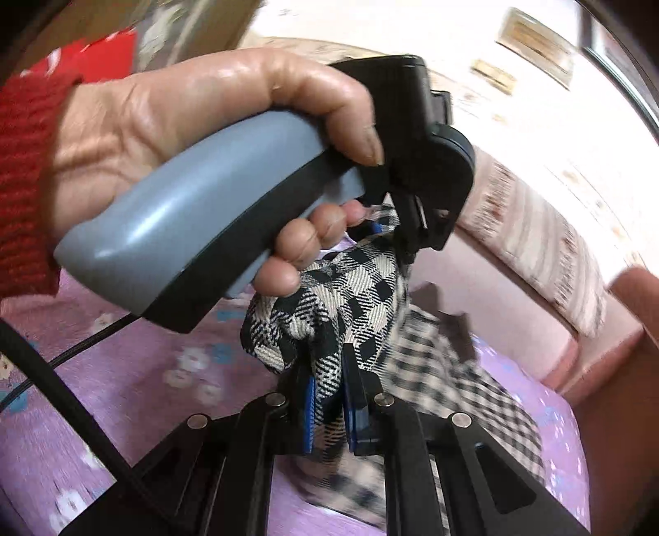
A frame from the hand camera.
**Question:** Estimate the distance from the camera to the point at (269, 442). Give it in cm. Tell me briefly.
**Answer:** It's roughly 6.2 cm from the lens.

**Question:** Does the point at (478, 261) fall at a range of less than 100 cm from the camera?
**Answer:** Yes

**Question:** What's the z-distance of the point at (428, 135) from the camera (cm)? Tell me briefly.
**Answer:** Looks like 8.0 cm.

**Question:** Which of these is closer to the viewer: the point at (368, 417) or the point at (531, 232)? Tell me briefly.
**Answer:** Closer: the point at (368, 417)

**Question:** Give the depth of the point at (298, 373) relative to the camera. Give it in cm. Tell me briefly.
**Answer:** It's 9.5 cm away.

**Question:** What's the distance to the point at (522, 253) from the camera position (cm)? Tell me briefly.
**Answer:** Depth: 42.5 cm.

